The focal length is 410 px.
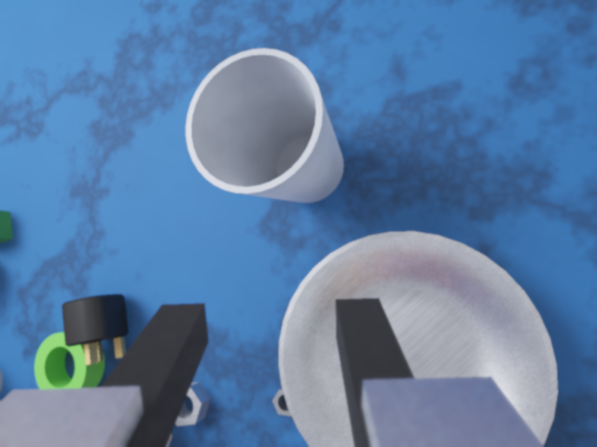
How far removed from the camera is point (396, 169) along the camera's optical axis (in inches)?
10.85

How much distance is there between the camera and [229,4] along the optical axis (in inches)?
13.15

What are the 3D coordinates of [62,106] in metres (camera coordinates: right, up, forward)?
(-0.221, 0.109, 0.380)

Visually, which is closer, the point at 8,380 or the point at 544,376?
the point at 544,376

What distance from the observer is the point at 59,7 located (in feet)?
1.300

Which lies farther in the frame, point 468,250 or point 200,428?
point 200,428

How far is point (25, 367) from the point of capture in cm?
35.9

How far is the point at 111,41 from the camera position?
370mm

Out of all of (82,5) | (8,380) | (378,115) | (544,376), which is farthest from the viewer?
(82,5)

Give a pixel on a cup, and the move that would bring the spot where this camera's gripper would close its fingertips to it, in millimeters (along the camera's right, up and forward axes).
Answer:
(264, 129), offset (-15, 90, 152)

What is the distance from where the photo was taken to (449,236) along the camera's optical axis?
0.260 metres

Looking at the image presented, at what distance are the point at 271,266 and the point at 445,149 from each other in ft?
0.472

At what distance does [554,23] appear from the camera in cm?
25.5

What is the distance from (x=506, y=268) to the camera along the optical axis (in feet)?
0.814

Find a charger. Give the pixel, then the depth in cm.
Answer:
(95, 324), 29.5 cm

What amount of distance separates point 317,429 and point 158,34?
33.7cm

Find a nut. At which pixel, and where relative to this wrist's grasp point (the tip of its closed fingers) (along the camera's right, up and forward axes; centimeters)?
(280, 404), offset (-0.5, -9.6, 15.9)

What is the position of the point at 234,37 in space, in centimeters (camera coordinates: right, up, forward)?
(-5.2, 15.0, 32.9)

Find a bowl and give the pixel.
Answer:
(430, 321)

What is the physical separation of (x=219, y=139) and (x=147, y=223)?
0.444 ft

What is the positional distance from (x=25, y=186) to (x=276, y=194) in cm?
29.8
